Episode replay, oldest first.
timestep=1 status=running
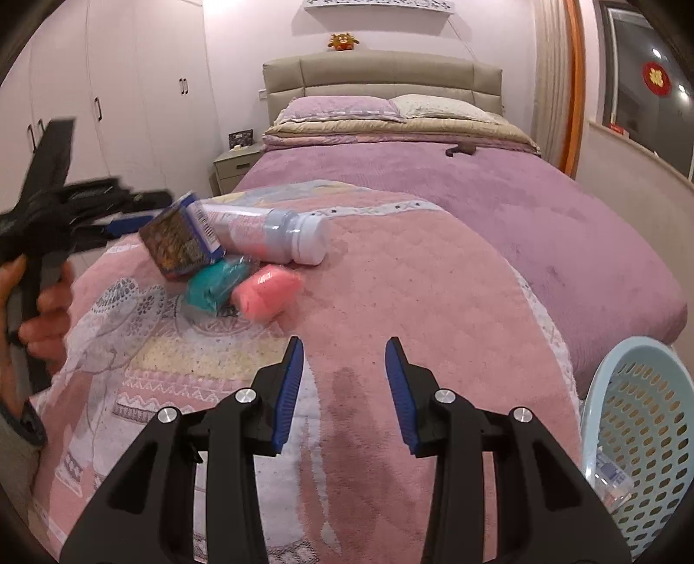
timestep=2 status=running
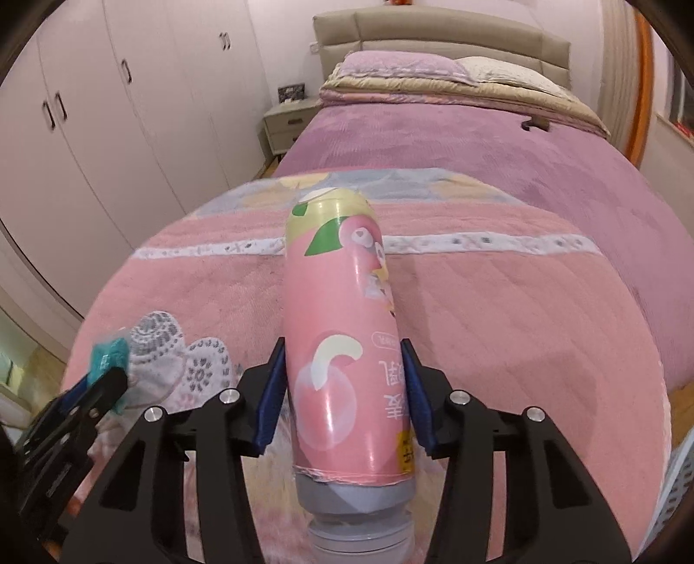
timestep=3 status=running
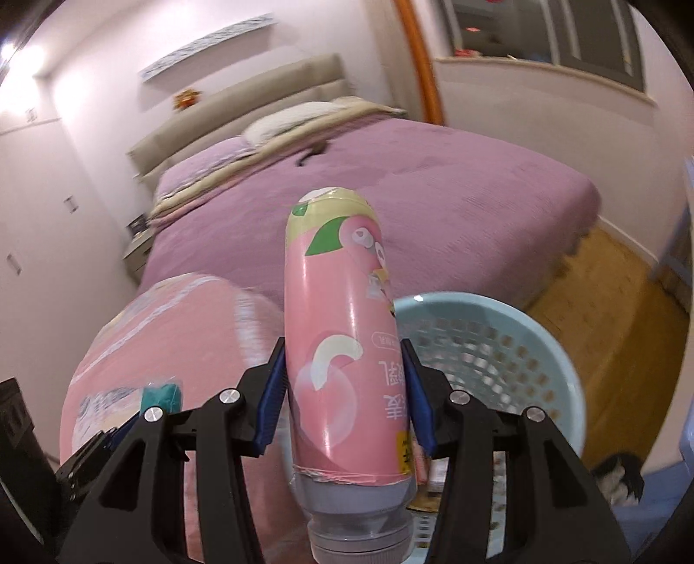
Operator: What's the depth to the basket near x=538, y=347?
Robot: 0.198 m.
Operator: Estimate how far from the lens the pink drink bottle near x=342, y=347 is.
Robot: 0.093 m.
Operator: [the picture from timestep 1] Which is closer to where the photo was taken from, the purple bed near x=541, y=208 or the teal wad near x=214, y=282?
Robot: The teal wad.
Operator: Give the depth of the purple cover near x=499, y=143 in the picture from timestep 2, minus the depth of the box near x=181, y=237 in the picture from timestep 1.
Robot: 0.498 m.
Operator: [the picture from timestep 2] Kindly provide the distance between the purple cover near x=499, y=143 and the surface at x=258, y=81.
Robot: 1.783 m.
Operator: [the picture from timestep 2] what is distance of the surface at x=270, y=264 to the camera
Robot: 0.191 m.
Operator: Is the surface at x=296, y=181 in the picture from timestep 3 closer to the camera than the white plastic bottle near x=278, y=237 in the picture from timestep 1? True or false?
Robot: False.
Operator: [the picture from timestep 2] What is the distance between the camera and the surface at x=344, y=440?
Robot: 0.077 m.
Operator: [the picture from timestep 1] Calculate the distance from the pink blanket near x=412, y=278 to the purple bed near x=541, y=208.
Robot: 0.800 m.
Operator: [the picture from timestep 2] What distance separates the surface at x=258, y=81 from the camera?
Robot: 1.520 m.
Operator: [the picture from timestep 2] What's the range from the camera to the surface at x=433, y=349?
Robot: 0.134 m.
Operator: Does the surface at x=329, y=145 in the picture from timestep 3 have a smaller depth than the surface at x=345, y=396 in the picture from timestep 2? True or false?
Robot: False.
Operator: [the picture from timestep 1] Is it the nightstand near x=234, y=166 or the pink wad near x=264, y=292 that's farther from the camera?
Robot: The nightstand.
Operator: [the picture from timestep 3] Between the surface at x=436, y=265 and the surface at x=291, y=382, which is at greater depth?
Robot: The surface at x=436, y=265.
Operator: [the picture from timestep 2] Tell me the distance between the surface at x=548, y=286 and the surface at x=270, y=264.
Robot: 0.195 m.
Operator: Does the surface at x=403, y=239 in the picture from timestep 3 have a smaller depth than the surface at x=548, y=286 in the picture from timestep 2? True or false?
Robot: False.
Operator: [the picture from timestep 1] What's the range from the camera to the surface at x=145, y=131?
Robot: 0.949 m.
